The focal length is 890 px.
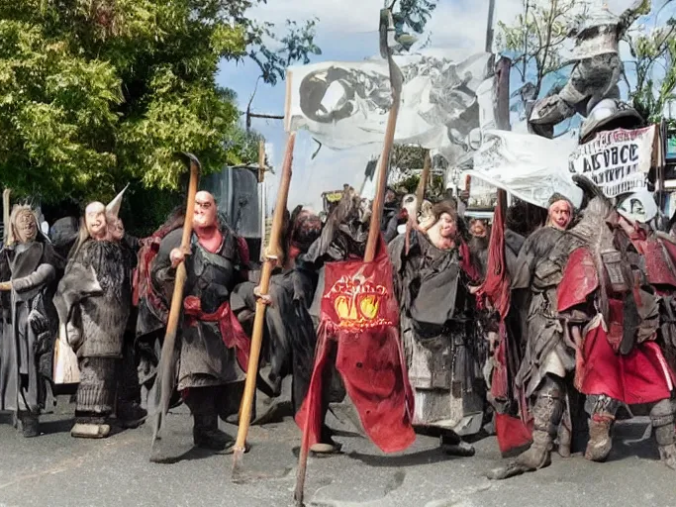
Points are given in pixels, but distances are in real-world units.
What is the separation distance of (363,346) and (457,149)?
163 cm

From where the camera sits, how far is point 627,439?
22.4 ft

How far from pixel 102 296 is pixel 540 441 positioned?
360 cm

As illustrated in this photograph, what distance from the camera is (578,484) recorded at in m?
5.45

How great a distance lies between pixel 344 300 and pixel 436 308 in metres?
1.04

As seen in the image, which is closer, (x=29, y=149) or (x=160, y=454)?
(x=160, y=454)

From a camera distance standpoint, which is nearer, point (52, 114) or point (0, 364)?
point (0, 364)

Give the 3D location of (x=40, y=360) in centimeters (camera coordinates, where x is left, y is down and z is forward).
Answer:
(250, 90, 742)

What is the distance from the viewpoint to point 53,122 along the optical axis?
49.7 ft

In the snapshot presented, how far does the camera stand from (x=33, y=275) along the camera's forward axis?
7.31 meters

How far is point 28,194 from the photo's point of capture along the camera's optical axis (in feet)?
54.0

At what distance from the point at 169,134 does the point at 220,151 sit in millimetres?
1157

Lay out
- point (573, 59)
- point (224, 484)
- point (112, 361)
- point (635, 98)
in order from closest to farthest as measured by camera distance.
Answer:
1. point (224, 484)
2. point (112, 361)
3. point (573, 59)
4. point (635, 98)

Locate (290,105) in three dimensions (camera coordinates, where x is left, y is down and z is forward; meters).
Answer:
(0.30, -0.95, 5.70)

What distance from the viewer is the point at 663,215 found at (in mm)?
8092

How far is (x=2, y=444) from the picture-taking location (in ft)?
22.7

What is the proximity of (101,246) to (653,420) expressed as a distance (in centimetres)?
436

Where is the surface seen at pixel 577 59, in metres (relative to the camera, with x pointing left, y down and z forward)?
(-3.89, -3.14, 14.50)

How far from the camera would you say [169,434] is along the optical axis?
23.3 ft

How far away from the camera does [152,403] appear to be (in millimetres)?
6543

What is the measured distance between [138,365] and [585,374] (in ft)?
12.4

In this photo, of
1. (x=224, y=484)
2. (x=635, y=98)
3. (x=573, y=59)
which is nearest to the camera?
(x=224, y=484)

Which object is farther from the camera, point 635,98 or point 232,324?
point 635,98
